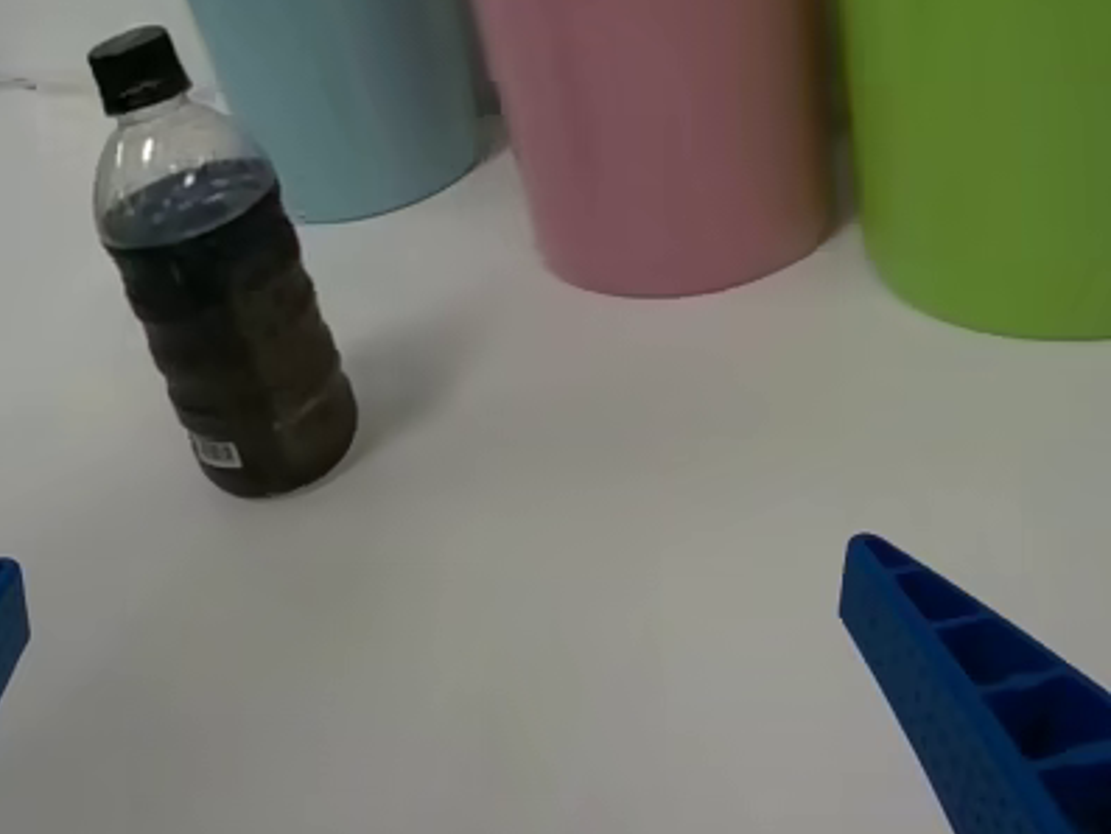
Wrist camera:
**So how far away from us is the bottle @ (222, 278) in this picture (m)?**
0.392m

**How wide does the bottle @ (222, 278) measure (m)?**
0.066m

